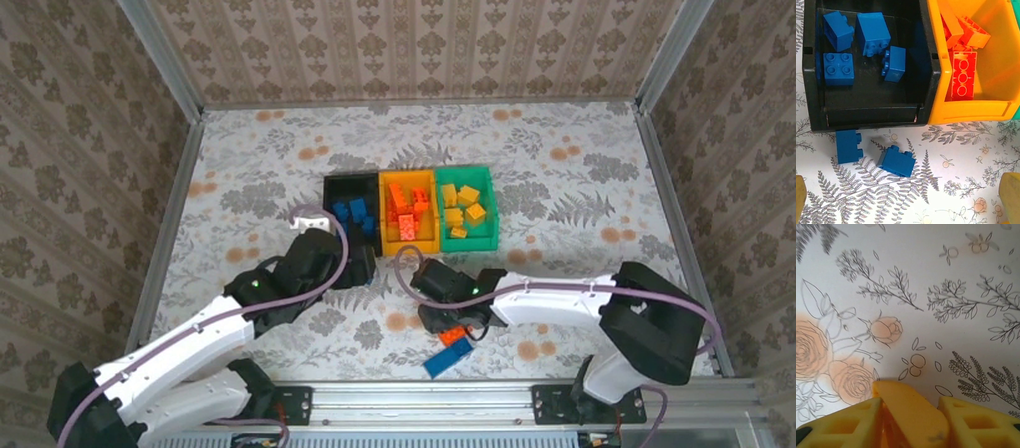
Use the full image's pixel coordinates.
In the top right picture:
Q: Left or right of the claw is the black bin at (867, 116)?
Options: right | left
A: left
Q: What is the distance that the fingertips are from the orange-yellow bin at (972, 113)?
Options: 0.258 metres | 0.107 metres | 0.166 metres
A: 0.166 metres
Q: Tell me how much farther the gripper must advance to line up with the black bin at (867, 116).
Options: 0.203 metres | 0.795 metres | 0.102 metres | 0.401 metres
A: 0.102 metres
